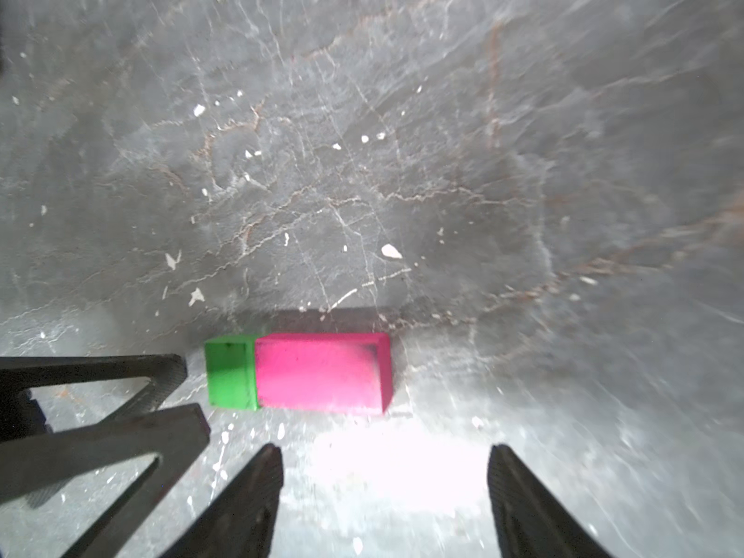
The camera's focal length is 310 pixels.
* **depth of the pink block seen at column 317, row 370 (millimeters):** 131
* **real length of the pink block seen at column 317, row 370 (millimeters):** 61
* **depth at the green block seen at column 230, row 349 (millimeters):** 144
